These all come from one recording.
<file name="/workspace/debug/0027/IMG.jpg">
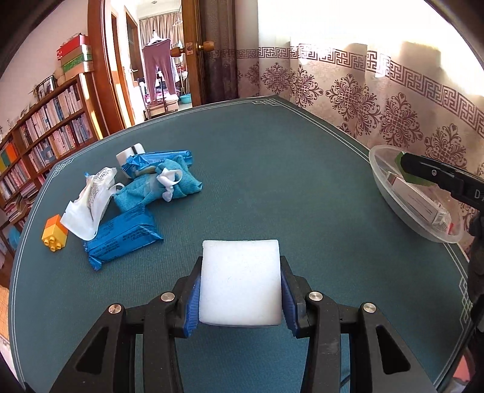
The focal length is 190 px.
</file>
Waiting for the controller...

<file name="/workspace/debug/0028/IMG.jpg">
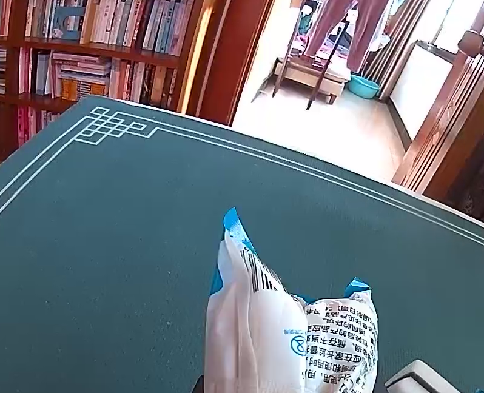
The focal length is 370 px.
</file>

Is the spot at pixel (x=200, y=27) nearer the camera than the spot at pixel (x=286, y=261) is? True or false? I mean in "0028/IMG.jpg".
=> False
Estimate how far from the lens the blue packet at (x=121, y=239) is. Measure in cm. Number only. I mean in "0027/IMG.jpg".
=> 16.0
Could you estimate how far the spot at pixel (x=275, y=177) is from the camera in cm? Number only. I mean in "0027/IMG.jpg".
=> 24.8
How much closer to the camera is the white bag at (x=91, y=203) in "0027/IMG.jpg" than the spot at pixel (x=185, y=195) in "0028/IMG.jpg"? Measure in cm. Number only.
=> 14.8
